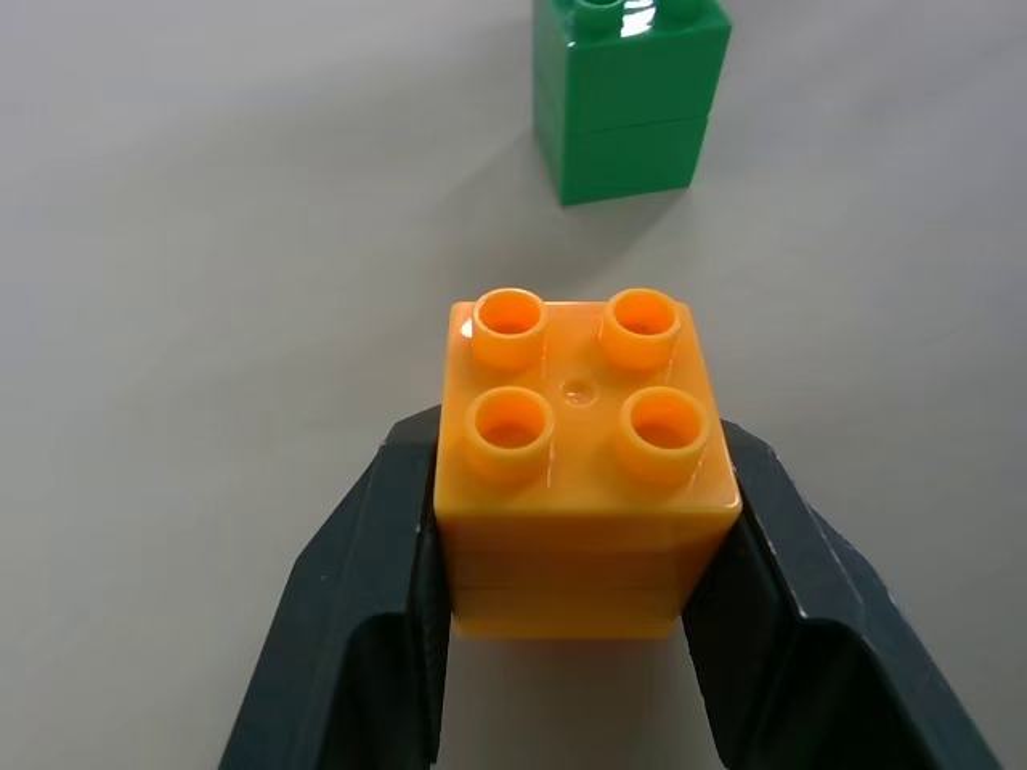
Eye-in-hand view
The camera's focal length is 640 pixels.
Input: Tell me how far into the scene the orange-yellow cube sits, measured from the camera. A rough figure will do.
Output: About 7 cm
Input: Tell me if the orange-yellow cube is wider than 6.5 cm. True or false?
Output: False
